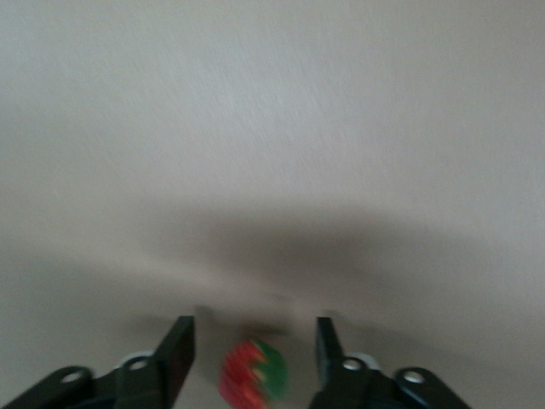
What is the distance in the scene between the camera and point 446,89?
0.153m

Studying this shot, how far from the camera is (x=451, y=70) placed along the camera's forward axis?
152 mm

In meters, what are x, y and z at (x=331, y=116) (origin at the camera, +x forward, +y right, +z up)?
(0.157, 0.027, 0.044)

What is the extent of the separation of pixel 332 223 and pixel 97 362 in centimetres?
14.7

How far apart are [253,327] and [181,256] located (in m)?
0.052

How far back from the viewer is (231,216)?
16.5 centimetres

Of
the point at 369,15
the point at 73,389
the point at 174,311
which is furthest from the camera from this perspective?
the point at 174,311

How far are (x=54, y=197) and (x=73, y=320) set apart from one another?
0.219ft

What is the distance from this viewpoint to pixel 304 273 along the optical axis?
0.167 meters

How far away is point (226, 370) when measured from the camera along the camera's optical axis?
148 millimetres

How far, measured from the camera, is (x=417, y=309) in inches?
6.56

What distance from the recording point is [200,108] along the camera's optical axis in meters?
0.159

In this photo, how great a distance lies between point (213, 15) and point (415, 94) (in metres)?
0.102

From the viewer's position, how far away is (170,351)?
125 mm

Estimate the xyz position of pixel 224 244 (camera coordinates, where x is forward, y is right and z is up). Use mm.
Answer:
(167, -26, -18)

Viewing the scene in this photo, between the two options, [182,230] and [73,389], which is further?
[182,230]

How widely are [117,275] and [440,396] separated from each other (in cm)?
15.3

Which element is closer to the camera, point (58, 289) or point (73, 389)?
point (73, 389)

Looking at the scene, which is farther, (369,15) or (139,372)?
(369,15)

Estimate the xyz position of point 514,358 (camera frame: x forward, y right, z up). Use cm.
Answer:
(16.8, 12.3, -7.7)

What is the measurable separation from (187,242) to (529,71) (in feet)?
0.593

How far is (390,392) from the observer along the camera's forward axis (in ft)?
0.347

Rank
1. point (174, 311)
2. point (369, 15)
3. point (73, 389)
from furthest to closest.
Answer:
point (174, 311)
point (369, 15)
point (73, 389)
